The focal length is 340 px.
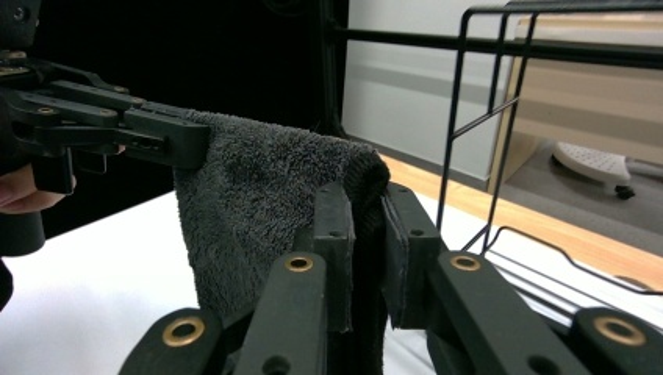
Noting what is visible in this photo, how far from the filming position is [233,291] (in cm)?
14.7

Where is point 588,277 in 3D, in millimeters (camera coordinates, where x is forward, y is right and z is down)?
(352, 269, 94)

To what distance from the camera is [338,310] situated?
3.04 inches

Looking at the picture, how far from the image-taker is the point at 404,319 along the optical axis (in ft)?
0.26

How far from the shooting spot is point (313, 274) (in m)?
0.07

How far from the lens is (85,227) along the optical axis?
478 millimetres

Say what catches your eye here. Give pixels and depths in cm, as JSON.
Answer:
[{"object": "towel", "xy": [258, 203], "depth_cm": 13.7}]

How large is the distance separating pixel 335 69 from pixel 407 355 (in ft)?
4.59

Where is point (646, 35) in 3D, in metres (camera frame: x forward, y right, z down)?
(0.964, 0.898, -0.433)

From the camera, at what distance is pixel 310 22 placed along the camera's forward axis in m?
1.45

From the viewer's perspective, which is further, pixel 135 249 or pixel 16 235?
pixel 135 249

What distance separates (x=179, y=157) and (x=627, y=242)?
5.238 ft

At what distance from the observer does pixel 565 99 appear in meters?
1.21

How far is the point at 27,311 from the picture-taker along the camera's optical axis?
354 mm

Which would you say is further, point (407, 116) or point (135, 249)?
point (407, 116)

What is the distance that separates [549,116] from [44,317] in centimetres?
150.3

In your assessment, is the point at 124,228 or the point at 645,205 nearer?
the point at 124,228

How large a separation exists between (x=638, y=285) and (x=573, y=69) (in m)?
1.09
